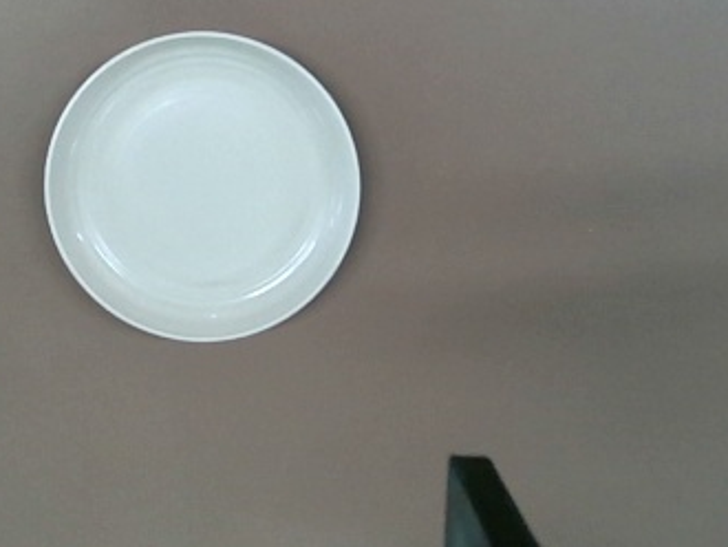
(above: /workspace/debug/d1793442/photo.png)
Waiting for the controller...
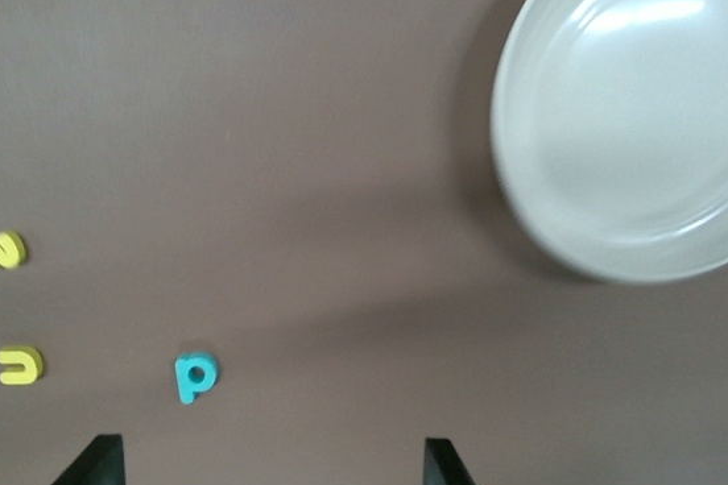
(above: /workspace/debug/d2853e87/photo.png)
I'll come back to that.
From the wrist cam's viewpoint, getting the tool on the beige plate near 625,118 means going up.
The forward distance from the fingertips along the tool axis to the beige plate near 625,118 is 13.2 cm.
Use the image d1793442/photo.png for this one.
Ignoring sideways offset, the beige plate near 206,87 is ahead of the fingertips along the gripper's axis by 39.2 cm.
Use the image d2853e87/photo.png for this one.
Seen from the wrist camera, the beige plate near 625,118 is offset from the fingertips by 18.7 cm to the right.
